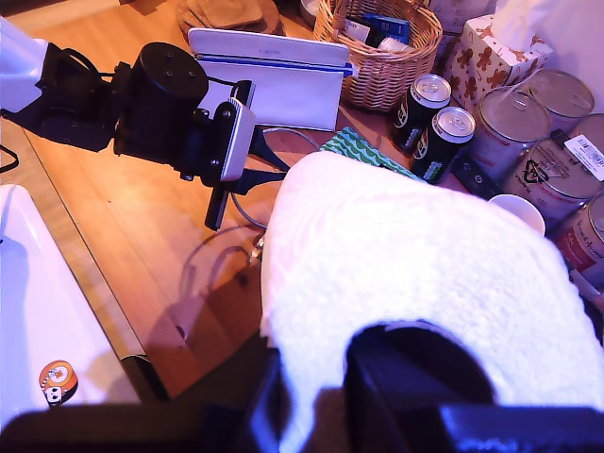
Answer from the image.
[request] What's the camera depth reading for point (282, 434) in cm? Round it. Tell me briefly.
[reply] The z-distance from the camera to point (282, 434) is 10 centimetres.
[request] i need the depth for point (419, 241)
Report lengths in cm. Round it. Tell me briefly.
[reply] The distance between the lens and point (419, 241) is 10 centimetres.
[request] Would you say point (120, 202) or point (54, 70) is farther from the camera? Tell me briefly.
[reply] Of point (120, 202) and point (54, 70), the camera is farther from point (120, 202).
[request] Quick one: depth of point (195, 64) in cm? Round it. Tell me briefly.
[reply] Measured from the camera, point (195, 64) is 39 centimetres away.
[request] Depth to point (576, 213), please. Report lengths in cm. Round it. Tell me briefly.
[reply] The camera sees point (576, 213) at a depth of 56 centimetres.
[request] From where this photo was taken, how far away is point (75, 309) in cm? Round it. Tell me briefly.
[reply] From where the picture was taken, point (75, 309) is about 52 centimetres away.
